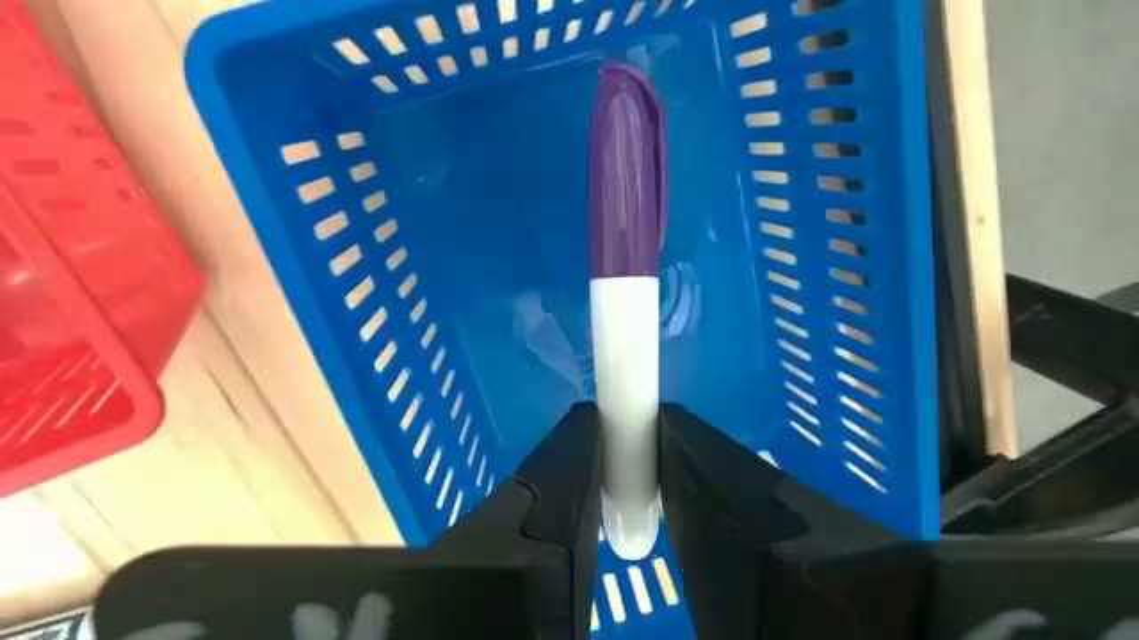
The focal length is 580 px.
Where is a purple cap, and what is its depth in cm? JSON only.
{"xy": [627, 127], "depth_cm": 9.0}
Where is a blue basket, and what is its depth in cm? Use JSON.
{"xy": [397, 107], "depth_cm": 13.8}
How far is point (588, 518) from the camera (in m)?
0.074
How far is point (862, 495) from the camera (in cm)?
14.7
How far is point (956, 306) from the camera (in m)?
0.161
